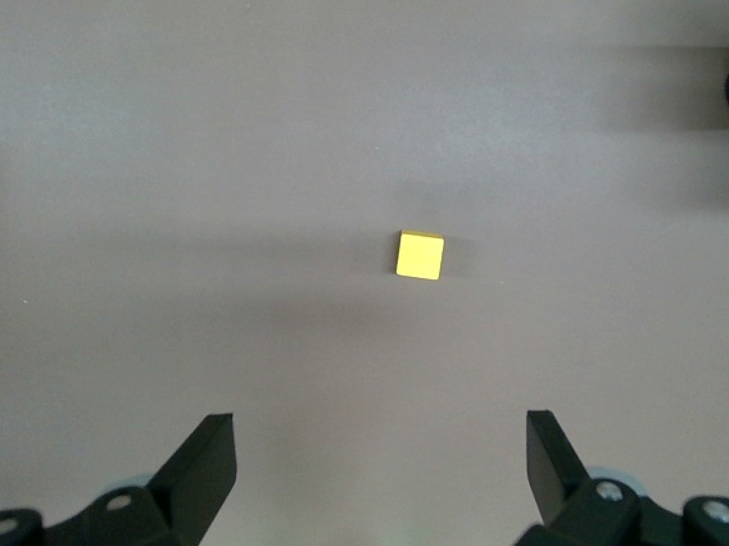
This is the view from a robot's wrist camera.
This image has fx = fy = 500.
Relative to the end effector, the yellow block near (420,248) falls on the right.
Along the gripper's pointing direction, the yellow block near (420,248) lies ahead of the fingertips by 41.9 centimeters.
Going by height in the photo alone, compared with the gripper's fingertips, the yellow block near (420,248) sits higher.
